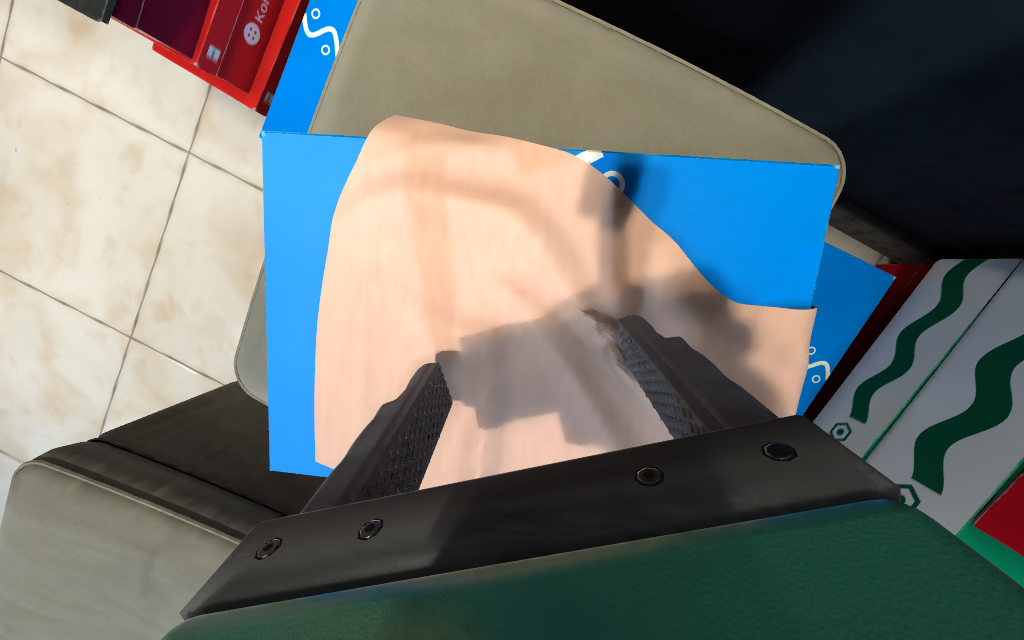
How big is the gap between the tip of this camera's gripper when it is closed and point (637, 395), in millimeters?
58

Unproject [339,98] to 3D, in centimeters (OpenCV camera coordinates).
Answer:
(-13.9, -17.8, 30.2)

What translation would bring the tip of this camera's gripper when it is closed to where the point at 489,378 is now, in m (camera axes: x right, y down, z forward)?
(-0.021, 0.010, 0.013)

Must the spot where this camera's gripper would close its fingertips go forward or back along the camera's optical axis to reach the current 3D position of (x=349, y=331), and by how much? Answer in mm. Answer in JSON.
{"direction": "forward", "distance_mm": 21}

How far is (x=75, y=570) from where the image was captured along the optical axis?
38.9cm

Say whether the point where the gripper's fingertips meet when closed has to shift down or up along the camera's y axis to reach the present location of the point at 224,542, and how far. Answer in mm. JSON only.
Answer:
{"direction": "down", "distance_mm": 210}

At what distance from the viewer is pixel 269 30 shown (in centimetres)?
56.7

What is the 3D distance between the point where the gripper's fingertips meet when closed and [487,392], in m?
0.032

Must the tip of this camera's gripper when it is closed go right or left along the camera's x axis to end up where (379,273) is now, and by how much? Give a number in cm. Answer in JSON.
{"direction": "left", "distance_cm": 8.0}

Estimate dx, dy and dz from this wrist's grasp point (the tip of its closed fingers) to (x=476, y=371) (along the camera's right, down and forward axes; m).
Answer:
(-0.028, 0.006, 0.015)

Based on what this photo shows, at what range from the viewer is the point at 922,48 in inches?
12.29

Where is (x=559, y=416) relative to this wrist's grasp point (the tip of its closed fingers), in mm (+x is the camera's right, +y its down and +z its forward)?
(16, 32, 20)

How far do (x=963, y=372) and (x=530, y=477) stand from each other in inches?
24.81

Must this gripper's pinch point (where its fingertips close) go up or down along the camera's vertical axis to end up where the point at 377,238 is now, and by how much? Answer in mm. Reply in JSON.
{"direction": "up", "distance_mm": 64}

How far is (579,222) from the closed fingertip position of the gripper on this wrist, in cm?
7.4

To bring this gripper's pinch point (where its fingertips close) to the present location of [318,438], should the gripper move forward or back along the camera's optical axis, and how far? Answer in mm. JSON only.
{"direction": "forward", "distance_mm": 33}

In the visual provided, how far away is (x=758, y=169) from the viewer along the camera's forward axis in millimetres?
179

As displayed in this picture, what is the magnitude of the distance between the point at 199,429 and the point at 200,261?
392 mm

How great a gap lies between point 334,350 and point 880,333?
2.448ft

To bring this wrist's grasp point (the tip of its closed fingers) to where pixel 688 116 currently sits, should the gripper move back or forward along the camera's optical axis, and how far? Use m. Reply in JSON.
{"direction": "forward", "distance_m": 0.096}
